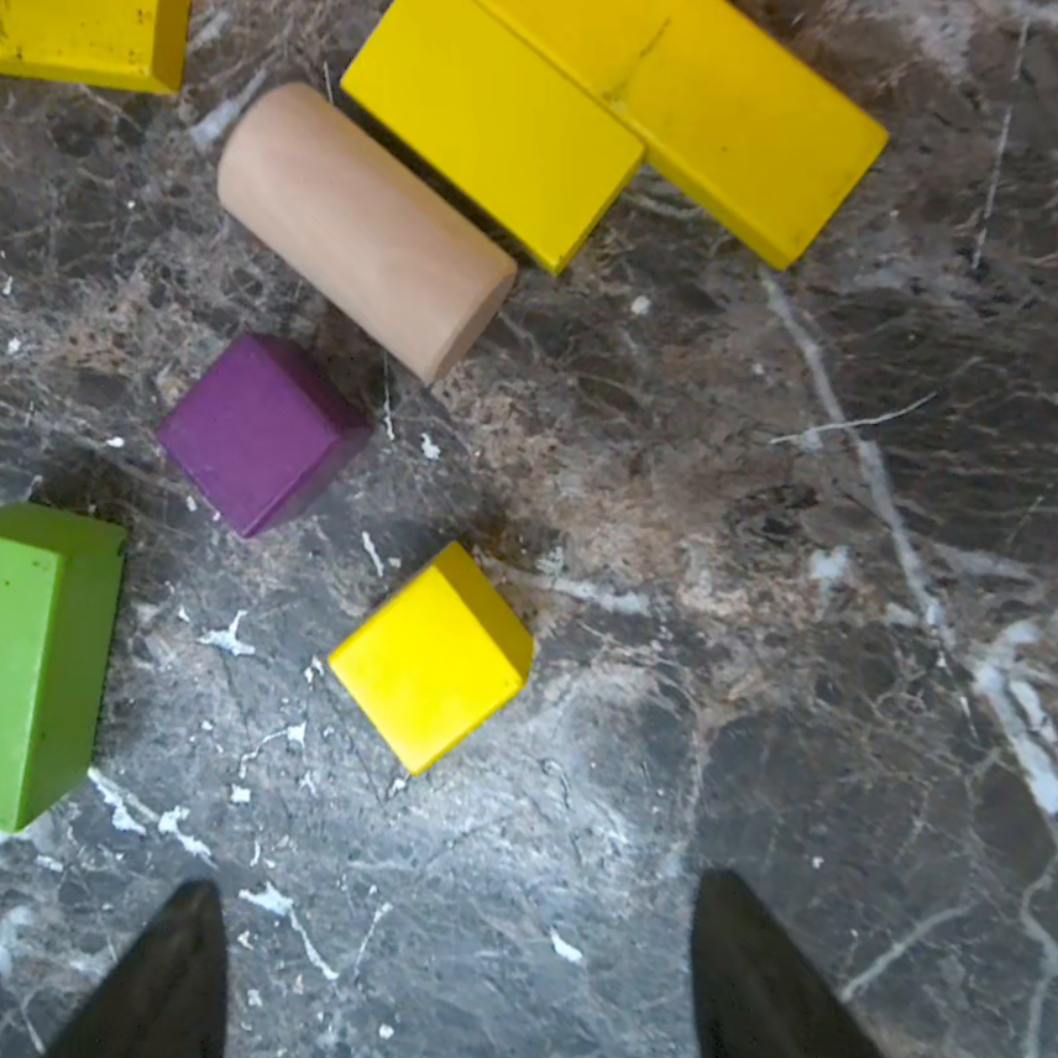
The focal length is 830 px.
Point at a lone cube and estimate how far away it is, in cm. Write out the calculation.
Location: (428, 653)
Edge pixels: (388, 600), (486, 721)
Span in pixels = √((486 - 388)² + (721 - 600)²) = 156 px
Real span ≈ 3.0 cm
Distance from the camera = focal length · real span / span in pixels = 830 · 3.0 / 156 = 16.0 cm
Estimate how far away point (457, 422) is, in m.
0.19
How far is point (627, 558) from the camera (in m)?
0.19
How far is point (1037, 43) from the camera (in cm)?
17.4
